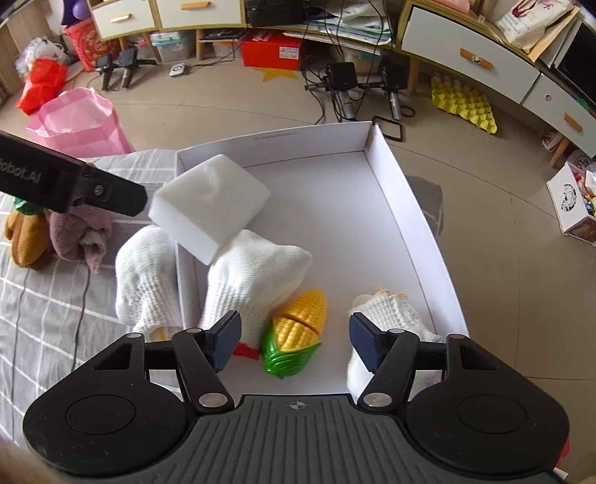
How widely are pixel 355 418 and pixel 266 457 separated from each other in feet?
0.07

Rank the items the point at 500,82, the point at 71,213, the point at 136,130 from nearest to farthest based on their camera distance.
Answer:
1. the point at 71,213
2. the point at 500,82
3. the point at 136,130

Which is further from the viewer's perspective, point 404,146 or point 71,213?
point 404,146

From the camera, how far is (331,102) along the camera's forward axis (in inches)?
29.64

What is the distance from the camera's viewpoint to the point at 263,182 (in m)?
0.29

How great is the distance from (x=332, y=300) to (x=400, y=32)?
32.93 inches

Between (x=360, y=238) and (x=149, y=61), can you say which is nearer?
(x=360, y=238)

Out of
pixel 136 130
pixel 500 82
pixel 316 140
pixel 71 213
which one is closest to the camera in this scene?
pixel 71 213

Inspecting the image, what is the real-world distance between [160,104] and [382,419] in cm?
102.1

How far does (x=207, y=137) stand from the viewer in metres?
0.68

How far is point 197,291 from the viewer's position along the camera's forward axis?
232mm

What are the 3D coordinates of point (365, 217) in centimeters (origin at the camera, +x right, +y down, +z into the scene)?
(6.8, -4.6, 28.0)

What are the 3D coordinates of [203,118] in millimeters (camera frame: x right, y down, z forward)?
(-281, -419, 706)

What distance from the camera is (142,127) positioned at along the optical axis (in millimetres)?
713

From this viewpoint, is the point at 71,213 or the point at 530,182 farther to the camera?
the point at 530,182

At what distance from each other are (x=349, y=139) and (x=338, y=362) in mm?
234

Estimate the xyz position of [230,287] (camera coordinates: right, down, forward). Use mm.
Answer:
(-49, 18, 195)

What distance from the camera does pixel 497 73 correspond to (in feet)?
1.67

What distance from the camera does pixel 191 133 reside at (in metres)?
0.69

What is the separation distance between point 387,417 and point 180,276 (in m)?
0.19

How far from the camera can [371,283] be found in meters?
0.26

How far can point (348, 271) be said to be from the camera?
10.21 inches

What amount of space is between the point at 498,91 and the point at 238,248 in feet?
2.93
